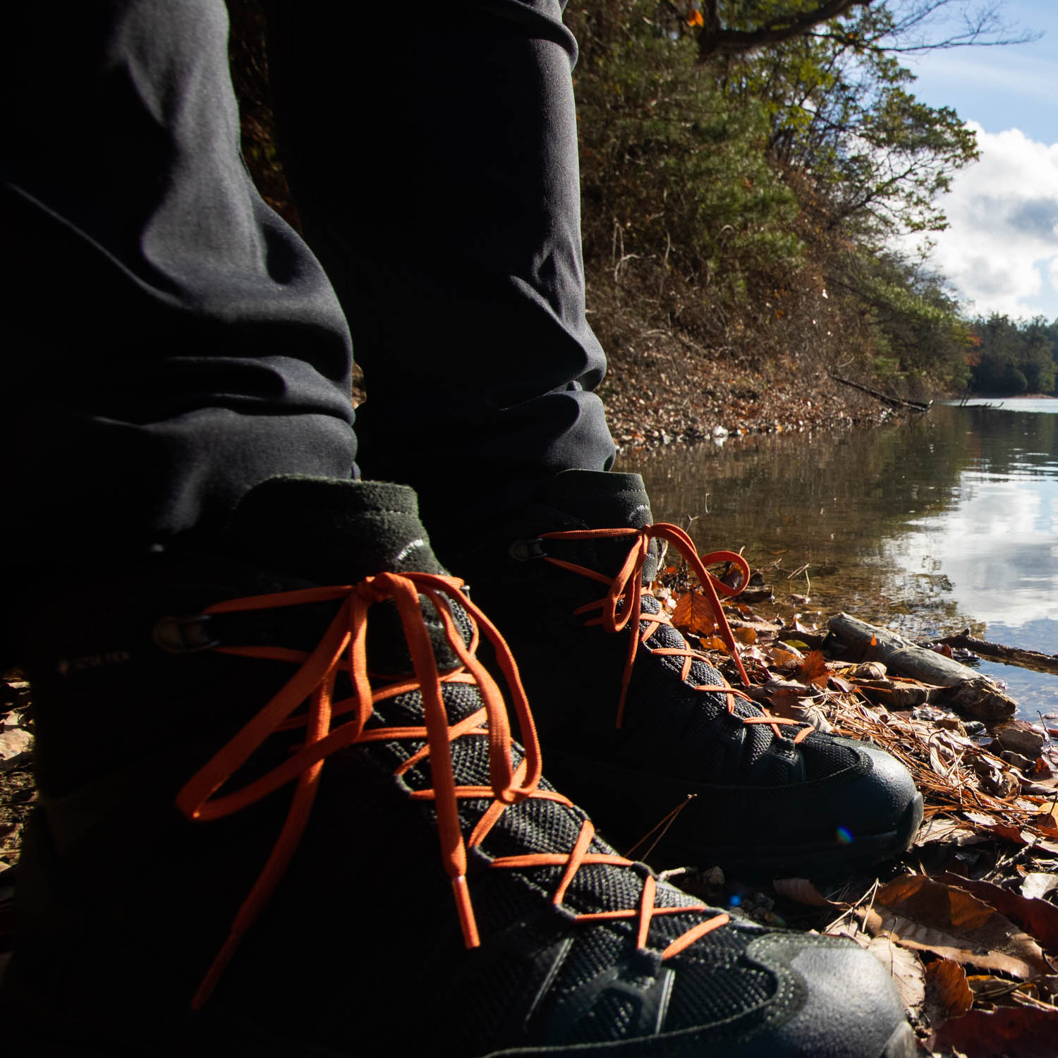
Operator: Does the dry brown leaf @ (952,927) or the driftwood @ (925,666) sit farther from the camera?
Robot: The driftwood sits farther back.
Operator: Is the surface at (13,479) nearer to the camera than the hiking boot @ (670,704), or the other way round?
Robot: Looks like the surface at (13,479).
Operator: Estimate the camera's range to the surface at (408,822). In centimeters, please.
Robot: Maybe 48.5 cm.
Operator: Depth reading at the surface at (118,561)? In centimeters, please.
Robot: I'd estimate 48.2 cm.
